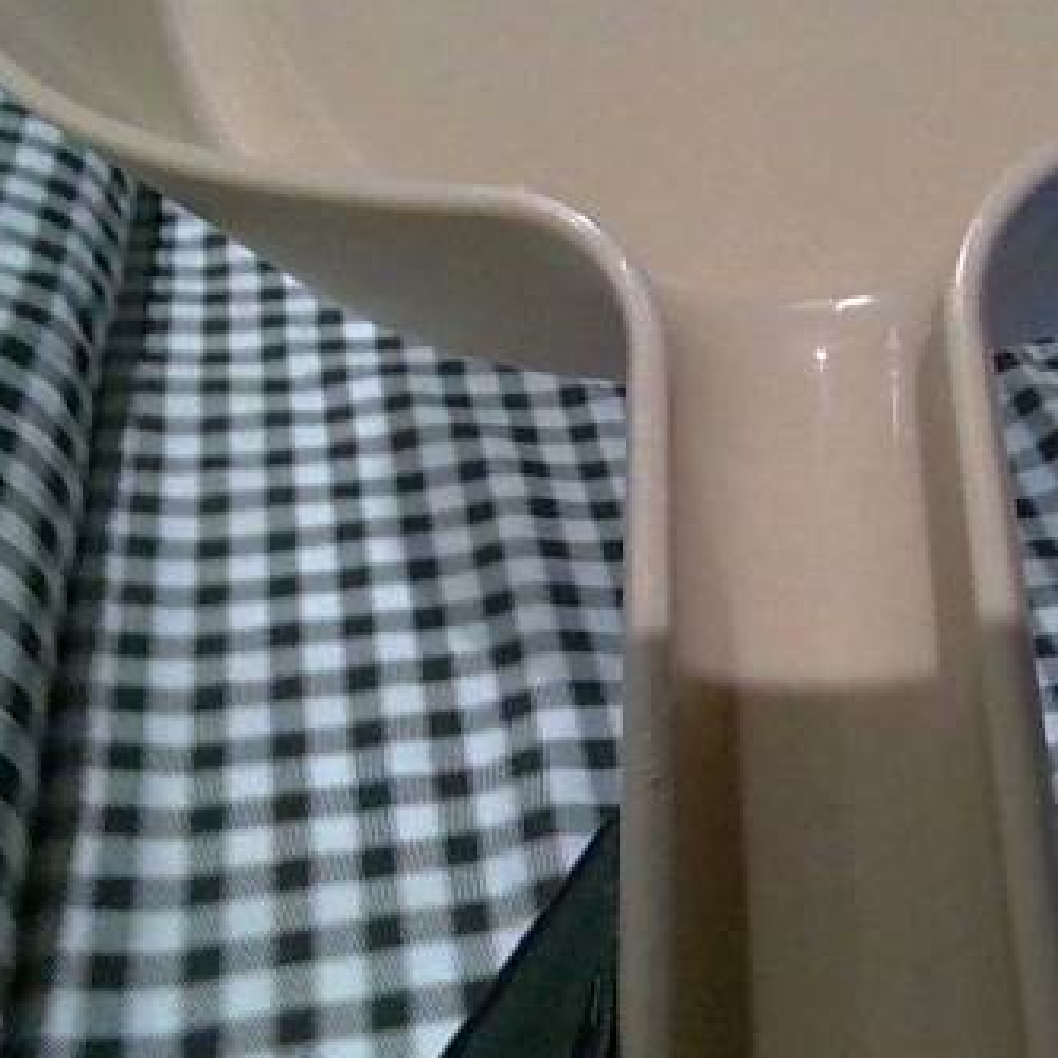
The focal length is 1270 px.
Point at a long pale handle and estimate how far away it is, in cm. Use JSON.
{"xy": [846, 989], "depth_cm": 9.0}
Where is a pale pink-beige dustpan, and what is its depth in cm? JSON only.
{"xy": [770, 115], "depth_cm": 17.8}
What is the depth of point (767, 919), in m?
0.093
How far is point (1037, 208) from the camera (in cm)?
10.0
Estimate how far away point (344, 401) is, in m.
0.440
